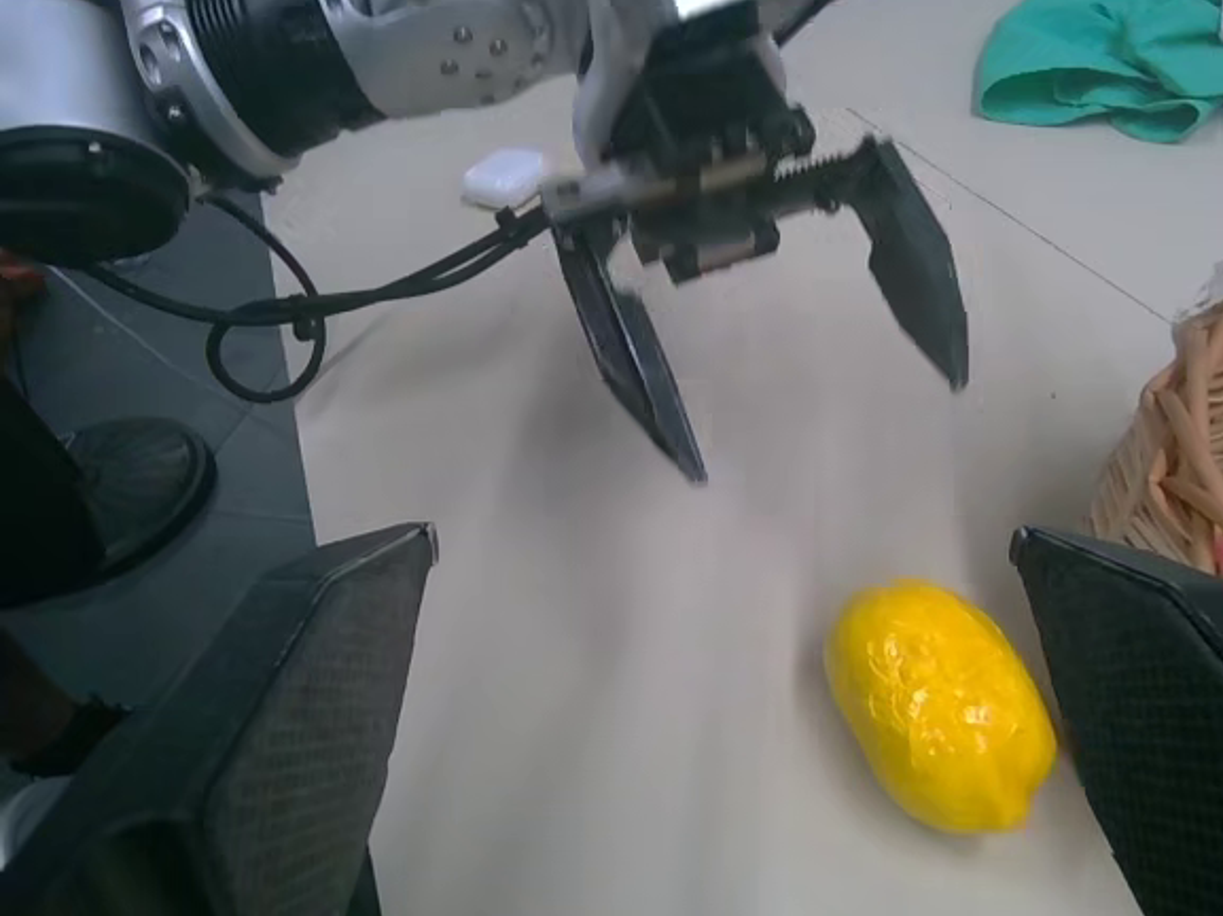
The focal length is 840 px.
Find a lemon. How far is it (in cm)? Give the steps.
Location: (935, 692)
Edges: (877, 589), (1008, 827)
Apparent size = √((1008 - 877)² + (827 - 589)²) = 272 px
Physical size ≈ 6.9 cm
Distance from the camera = focal length × physical size / apparent size = 840 × 6.9 / 272 = 21.3 cm
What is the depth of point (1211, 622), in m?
0.068
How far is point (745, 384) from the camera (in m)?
0.362
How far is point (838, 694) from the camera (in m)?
0.237
